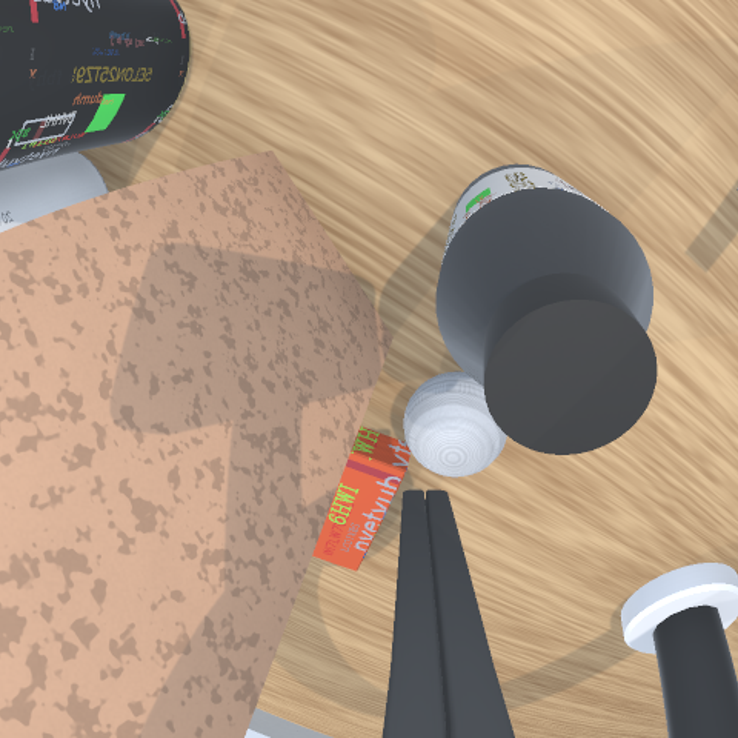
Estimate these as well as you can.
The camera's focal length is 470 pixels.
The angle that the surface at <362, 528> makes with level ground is 0°.
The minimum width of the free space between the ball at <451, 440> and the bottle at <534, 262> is 3.0cm.
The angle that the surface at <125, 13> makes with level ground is 90°.
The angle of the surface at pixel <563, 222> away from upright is 30°.
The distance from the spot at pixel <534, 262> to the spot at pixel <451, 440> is 9.8cm.
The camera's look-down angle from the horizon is 58°.
